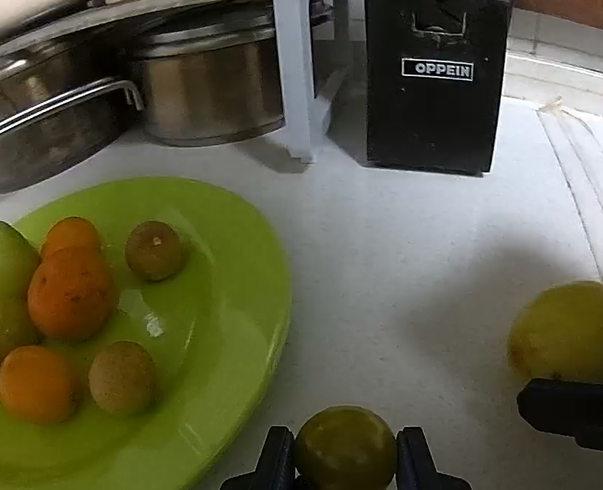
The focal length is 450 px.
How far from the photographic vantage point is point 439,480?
0.267 ft

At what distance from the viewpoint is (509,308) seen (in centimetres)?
18.9

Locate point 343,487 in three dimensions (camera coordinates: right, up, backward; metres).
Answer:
(0.010, -0.060, -0.100)

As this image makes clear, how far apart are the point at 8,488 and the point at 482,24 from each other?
1.057 feet

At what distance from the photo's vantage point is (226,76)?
12.15 inches

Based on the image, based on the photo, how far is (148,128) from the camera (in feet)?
1.163

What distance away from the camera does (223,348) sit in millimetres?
169

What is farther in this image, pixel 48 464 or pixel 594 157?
pixel 594 157

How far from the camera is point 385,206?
25.7cm

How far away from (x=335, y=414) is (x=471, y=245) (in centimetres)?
14.6

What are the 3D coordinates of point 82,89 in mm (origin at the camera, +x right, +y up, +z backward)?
(-170, 126, -308)

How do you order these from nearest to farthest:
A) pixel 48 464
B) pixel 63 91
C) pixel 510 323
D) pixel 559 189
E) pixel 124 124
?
pixel 48 464 < pixel 510 323 < pixel 559 189 < pixel 63 91 < pixel 124 124

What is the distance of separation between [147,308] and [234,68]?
189mm

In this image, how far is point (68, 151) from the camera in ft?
1.133

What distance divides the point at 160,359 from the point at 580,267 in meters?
0.212

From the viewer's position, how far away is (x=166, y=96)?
0.319 m

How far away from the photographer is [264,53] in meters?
0.306

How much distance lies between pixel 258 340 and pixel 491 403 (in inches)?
3.62

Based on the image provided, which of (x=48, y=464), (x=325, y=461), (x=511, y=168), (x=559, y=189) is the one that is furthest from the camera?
(x=511, y=168)

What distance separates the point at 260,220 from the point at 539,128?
27.0 cm

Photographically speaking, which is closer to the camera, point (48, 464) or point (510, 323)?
point (48, 464)

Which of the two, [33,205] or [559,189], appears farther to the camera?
[33,205]

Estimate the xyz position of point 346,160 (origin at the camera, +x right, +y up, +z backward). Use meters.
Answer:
(0.030, 0.059, -0.304)
